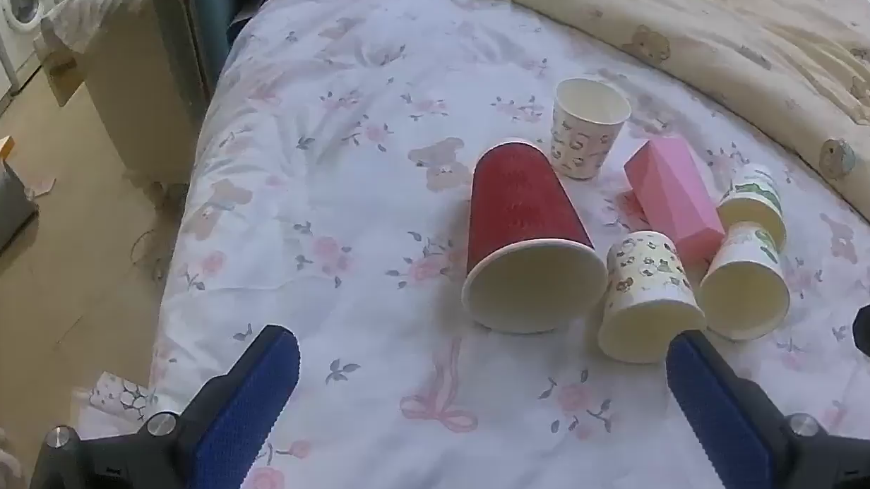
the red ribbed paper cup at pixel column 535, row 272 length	0.119 metres.
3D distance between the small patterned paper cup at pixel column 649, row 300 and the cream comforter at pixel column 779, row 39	0.606 metres.
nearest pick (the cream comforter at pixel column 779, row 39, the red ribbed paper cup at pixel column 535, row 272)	The red ribbed paper cup.
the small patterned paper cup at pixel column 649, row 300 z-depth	0.233 metres.
